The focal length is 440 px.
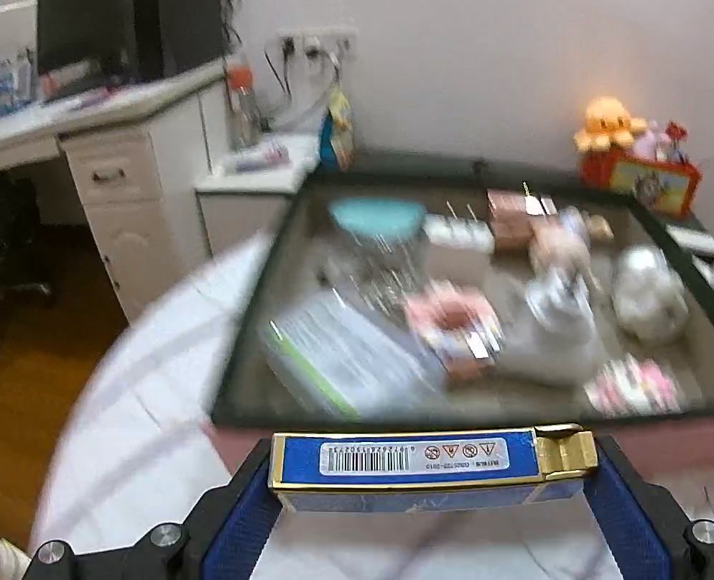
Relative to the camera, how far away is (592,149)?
3.670 feet

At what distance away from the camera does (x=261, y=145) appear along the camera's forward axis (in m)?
1.303

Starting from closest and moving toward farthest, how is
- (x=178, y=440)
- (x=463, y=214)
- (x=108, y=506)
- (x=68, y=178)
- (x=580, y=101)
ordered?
(x=108, y=506), (x=178, y=440), (x=463, y=214), (x=580, y=101), (x=68, y=178)

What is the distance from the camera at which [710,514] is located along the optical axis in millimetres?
152

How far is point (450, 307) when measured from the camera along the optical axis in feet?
0.811

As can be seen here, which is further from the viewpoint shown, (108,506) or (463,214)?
(463,214)

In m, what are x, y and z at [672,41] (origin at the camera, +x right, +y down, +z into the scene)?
(0.904, -0.794, 0.931)

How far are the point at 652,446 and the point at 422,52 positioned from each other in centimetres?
127.5

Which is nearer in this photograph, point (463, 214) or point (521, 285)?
point (521, 285)

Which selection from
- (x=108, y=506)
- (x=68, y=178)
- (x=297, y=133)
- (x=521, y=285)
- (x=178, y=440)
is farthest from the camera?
(x=68, y=178)

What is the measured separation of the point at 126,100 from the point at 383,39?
0.736 metres

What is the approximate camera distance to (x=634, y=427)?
151 millimetres

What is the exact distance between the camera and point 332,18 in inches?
45.37

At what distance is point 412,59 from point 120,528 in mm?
1321

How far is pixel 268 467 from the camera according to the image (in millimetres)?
98

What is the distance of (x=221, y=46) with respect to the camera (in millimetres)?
1176

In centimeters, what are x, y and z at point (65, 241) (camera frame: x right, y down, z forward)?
(-146.8, -26.6, 184.9)

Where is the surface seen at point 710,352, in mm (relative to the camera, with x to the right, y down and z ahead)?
(218, 36, 210)

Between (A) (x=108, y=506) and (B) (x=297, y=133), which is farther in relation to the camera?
(B) (x=297, y=133)

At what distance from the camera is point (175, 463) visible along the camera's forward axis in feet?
0.663

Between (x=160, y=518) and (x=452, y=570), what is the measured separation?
0.452ft

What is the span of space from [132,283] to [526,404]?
1246 millimetres

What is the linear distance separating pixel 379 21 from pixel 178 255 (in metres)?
0.866
